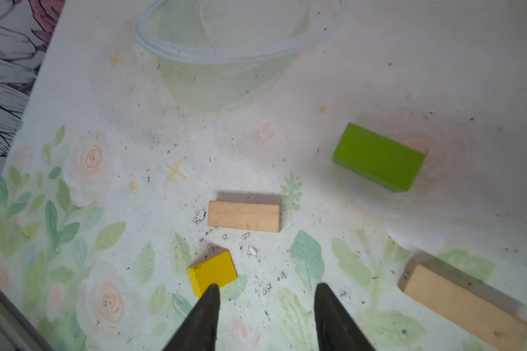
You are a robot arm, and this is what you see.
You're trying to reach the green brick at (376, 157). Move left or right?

Looks like right.

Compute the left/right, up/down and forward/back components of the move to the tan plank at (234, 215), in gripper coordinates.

It's 3.0 cm left, 3.7 cm down and 10.6 cm forward.

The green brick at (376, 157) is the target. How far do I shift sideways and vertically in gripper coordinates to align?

You'd move 8.7 cm right and 2.8 cm up.

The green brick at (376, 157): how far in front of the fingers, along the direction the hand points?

The green brick at (376, 157): 8.8 cm.

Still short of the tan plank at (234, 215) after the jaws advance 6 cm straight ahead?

yes

